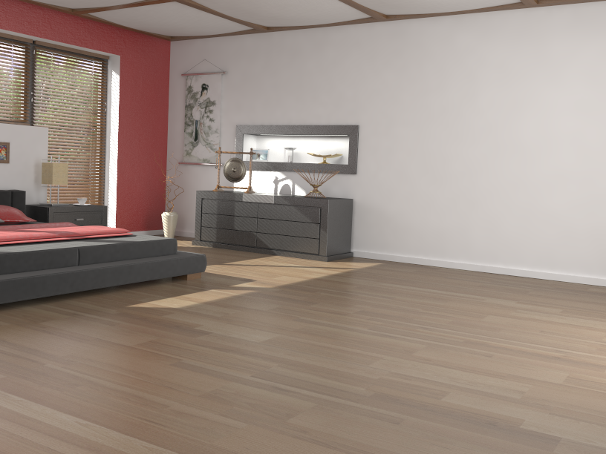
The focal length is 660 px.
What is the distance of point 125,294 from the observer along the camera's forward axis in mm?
4396

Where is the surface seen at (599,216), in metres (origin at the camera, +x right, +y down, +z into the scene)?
(2.53, -0.09, 5.60)

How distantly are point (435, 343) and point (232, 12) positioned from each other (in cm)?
407

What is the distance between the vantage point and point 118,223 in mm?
7689

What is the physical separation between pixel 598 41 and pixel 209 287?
3.84m

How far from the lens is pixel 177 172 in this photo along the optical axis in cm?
818

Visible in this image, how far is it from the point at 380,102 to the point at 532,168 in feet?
5.45

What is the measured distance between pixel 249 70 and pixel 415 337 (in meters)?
4.79

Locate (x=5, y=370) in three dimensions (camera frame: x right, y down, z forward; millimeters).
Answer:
(-1211, 585, 2710)

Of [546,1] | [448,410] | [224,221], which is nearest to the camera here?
[448,410]

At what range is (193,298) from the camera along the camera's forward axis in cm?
434

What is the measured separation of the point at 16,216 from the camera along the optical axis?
562cm

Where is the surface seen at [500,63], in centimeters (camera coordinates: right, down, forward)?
(181, -150, 598)

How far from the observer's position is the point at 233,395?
8.31ft

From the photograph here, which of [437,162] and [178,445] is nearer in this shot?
[178,445]

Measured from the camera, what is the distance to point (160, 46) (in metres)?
8.00

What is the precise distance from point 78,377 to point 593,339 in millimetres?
2710

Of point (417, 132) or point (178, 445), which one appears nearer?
point (178, 445)

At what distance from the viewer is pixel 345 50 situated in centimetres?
683

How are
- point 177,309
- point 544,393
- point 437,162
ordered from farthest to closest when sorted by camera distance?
point 437,162
point 177,309
point 544,393

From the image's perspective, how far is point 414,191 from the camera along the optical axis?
6.50 meters

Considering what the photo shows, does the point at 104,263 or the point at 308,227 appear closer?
the point at 104,263

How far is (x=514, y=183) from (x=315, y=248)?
196cm
